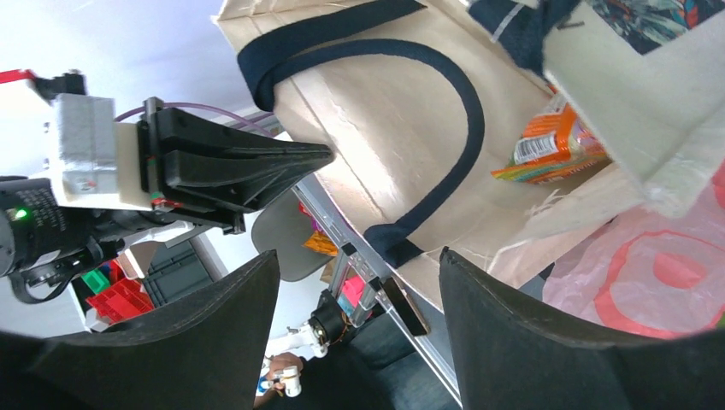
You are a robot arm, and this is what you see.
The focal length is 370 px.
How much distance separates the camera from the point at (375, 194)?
282 millimetres.
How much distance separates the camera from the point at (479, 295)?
98 millimetres.
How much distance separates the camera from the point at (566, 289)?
267 millimetres.
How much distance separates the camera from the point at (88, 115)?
183 millimetres.
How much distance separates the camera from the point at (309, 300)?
2175 millimetres.
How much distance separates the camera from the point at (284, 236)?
1505 millimetres.
